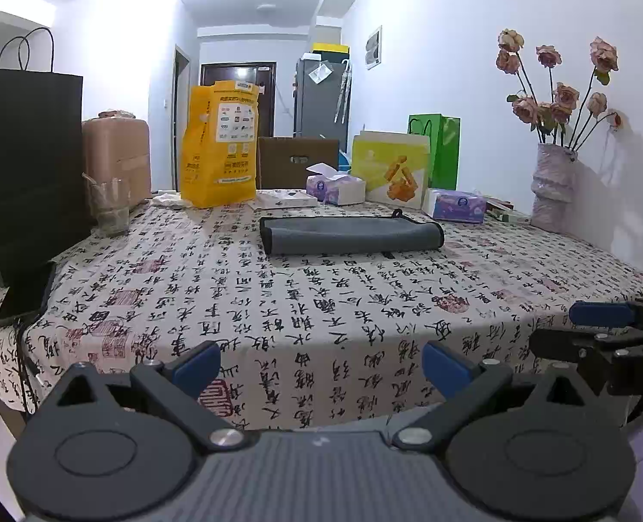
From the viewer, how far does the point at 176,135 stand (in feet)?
11.592

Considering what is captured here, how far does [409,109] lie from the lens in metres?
1.824

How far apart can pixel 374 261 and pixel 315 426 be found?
0.246 meters

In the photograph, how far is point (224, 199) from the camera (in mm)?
761

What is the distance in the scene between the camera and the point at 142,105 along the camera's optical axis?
7.825 feet

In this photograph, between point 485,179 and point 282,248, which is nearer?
point 282,248

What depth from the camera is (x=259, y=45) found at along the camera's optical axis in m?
4.107

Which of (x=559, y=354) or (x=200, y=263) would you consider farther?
(x=200, y=263)

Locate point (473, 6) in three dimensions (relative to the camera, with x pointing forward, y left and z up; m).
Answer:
(0.979, -0.679, 1.140)

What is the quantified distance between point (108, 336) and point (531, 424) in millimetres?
320

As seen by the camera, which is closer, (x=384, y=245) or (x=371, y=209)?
(x=384, y=245)

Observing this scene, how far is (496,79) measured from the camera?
98.5 centimetres

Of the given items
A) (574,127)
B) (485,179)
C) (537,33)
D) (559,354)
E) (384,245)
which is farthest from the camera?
(485,179)

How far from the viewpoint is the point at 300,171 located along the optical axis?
59.94 inches

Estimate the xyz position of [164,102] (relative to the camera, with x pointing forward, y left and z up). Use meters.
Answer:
(2.906, 1.701, 1.726)

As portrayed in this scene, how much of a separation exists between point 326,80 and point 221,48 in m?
2.339

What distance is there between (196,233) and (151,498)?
551mm

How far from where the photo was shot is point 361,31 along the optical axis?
2574 mm

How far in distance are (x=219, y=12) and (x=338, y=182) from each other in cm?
423.2

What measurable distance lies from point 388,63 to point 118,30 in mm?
2551

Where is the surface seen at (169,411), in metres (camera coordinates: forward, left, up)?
(0.064, 0.036, -0.036)

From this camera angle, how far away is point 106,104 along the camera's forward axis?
2.270 metres

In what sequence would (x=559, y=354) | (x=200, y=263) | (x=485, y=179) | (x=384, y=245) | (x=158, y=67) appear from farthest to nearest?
(x=158, y=67)
(x=485, y=179)
(x=384, y=245)
(x=200, y=263)
(x=559, y=354)
